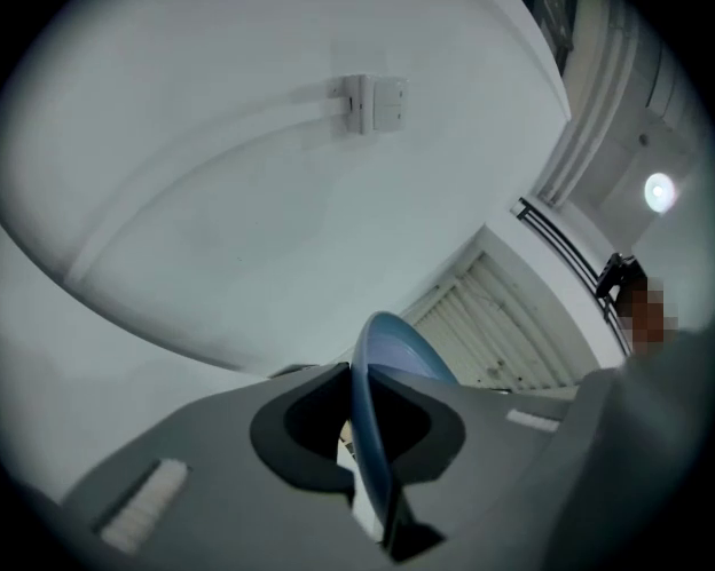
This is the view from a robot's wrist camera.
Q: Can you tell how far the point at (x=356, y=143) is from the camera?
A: about 23.4cm
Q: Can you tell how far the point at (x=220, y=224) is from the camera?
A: about 20.3cm
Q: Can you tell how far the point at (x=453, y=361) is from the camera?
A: about 287.8cm
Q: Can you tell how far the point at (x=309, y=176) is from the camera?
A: about 23.8cm
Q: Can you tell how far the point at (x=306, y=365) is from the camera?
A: about 120.3cm
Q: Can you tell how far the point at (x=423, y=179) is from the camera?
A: about 39.7cm
